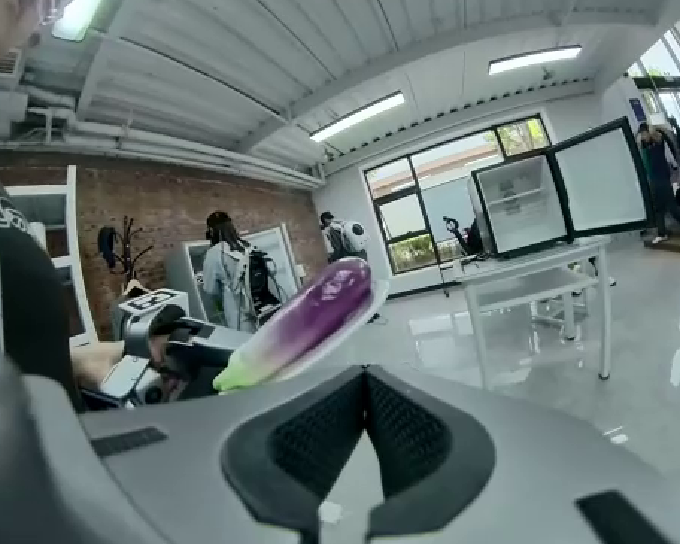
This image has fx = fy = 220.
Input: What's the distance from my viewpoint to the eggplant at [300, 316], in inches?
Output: 7.2 inches.
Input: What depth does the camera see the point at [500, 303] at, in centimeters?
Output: 97.2 centimeters.
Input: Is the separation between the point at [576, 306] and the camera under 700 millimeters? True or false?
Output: False.
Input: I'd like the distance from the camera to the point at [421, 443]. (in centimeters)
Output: 6.4 centimeters.
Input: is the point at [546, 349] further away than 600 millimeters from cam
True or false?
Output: True.
